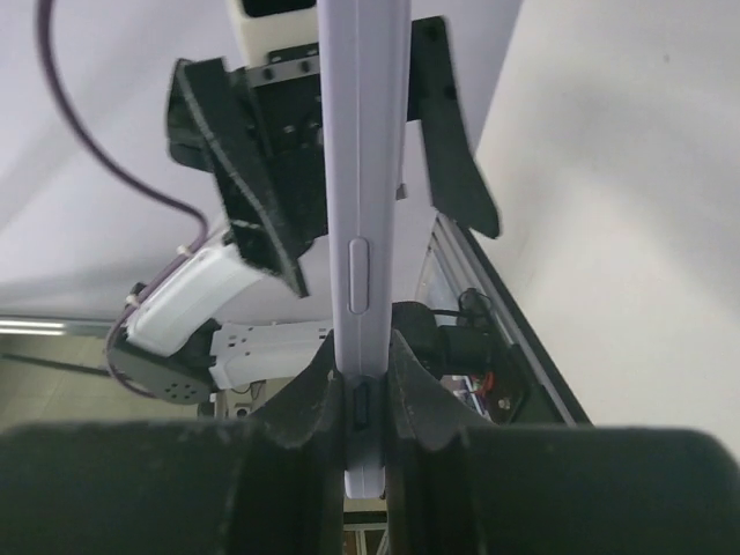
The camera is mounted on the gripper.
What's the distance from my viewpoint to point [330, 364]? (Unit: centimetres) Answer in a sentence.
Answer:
Seen from the camera, point [330, 364] lies at a depth of 10.7 cm.
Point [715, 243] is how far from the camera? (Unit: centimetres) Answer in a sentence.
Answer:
From the lens, point [715, 243] is about 28.4 cm away.
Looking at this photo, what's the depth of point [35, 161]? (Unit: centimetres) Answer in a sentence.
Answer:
Seen from the camera, point [35, 161] lies at a depth of 64.8 cm.
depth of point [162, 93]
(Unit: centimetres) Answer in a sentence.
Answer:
Point [162, 93] appears at a camera distance of 62.1 cm.
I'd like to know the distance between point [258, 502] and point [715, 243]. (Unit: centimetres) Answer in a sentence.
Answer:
Point [258, 502] and point [715, 243] are 34.0 cm apart.
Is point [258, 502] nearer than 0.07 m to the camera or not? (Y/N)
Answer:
Y
